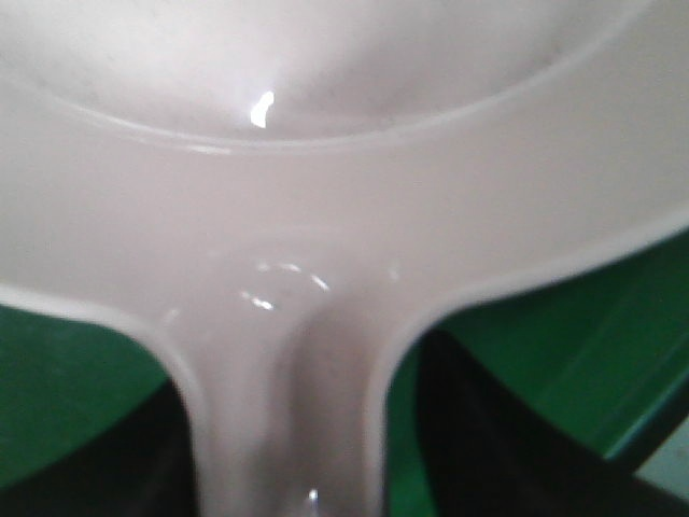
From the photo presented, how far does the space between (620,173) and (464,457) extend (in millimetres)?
65

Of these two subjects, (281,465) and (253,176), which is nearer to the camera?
(281,465)

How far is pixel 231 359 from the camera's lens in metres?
0.098

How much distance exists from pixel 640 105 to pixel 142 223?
0.338 ft

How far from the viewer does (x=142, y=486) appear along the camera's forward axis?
0.210ft

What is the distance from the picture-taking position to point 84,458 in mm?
71

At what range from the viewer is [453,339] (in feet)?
0.355

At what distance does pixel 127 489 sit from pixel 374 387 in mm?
57

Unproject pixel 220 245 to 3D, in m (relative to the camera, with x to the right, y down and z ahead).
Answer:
(-0.022, 0.002, 0.110)

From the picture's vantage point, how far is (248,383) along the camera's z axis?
96mm

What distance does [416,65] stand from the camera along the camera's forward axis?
118 millimetres

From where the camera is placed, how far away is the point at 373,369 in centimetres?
10.9

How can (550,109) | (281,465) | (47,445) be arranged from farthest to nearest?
(47,445) → (550,109) → (281,465)

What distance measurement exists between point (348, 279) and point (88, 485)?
0.058 m

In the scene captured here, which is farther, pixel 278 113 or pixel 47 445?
pixel 47 445

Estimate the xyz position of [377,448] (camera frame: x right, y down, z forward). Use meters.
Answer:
(0.009, 0.040, 0.101)

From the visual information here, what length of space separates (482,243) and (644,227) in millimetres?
43

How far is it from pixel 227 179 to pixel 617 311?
121 mm

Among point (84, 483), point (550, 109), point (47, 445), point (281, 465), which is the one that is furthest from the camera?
point (47, 445)

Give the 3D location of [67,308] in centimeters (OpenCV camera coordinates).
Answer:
(-5.7, 1.6, 11.7)

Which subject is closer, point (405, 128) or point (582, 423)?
point (405, 128)

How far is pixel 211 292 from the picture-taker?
0.347 feet

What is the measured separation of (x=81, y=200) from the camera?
0.359 ft
